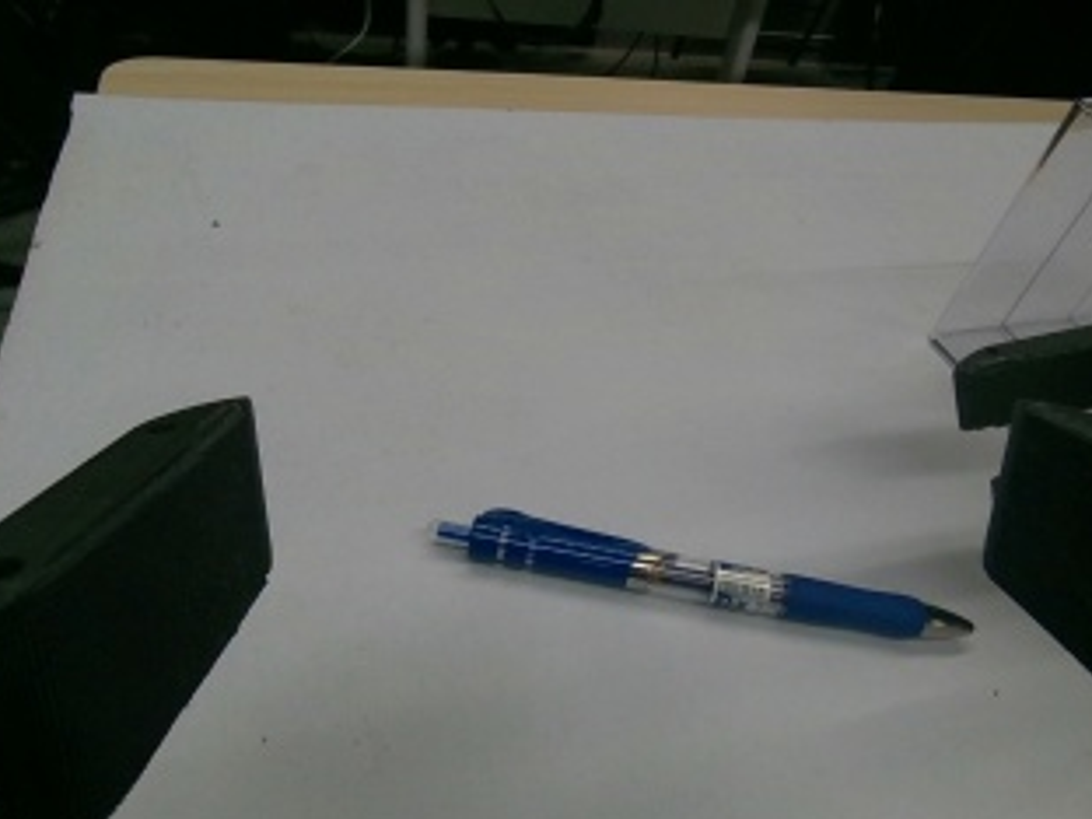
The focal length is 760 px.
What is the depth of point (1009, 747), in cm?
19.6
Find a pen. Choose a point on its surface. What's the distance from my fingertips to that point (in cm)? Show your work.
Where the fingertips would meet: pixel (643, 470), depth ~ 11.4 cm
Pen: pixel (509, 537), depth ~ 20.8 cm
Ahead = object depth - fingertip depth = 20.8 - 11.4 = 9.4 cm
Right of the fingertips ~ -2.9 cm
Down from the fingertips ~ 2.4 cm
Straight-line distance = sqrt(ahead**2 + right**2 + down**2) = sqrt(9.4**2 + (-2.9)**2 + 2.4**2) = 10.1 cm
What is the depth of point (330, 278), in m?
0.28
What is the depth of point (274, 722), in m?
0.17
